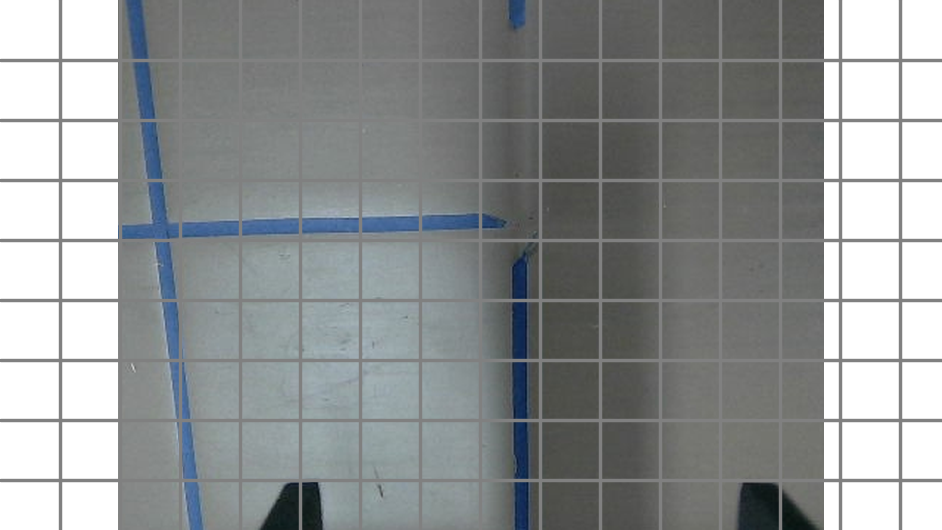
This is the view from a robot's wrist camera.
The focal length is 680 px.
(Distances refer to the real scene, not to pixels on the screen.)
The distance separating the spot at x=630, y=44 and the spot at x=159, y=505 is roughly 17.9 inches.
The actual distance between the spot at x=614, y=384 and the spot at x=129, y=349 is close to 13.3 inches.
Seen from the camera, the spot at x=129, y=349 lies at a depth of 18.3 inches.
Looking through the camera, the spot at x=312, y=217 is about 17.7 inches away.
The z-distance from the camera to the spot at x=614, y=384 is 18.6 inches.
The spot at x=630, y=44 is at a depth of 17.0 inches.
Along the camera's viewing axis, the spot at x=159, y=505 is 19.2 inches out.
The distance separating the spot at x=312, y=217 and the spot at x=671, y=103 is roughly 9.6 inches.
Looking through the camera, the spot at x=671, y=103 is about 17.2 inches away.
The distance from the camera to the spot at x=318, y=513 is 5.7 inches.
